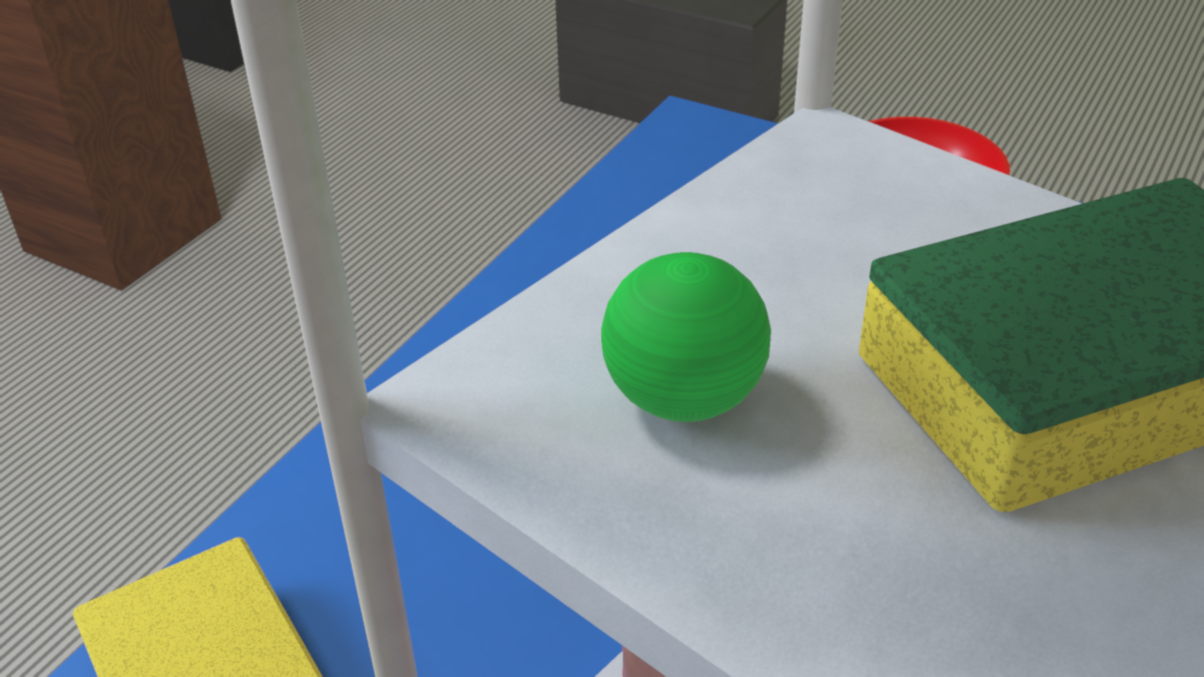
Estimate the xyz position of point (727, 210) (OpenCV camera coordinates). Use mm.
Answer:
(40, -41, 408)

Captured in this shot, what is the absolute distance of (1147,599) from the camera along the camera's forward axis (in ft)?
0.938

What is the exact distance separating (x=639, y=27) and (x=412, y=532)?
160.9 cm

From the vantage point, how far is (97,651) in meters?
0.514

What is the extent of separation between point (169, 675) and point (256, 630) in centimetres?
3.6

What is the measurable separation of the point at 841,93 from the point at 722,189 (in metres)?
1.941

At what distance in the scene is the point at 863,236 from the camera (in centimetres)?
39.5

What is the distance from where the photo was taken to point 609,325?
1.040 ft

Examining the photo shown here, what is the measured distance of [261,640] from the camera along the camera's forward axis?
1.695ft

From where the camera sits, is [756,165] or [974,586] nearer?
[974,586]

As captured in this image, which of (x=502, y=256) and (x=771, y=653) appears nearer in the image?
(x=771, y=653)

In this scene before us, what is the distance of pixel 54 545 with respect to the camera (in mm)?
1492

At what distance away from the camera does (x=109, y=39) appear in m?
1.705

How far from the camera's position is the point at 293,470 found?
642 mm

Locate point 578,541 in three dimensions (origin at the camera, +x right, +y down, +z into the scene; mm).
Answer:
(-6, 47, 302)

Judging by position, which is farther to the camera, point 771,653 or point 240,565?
point 240,565

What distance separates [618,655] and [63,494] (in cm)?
121.7

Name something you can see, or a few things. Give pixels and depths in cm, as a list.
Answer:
- ball (686, 337): 30.4 cm
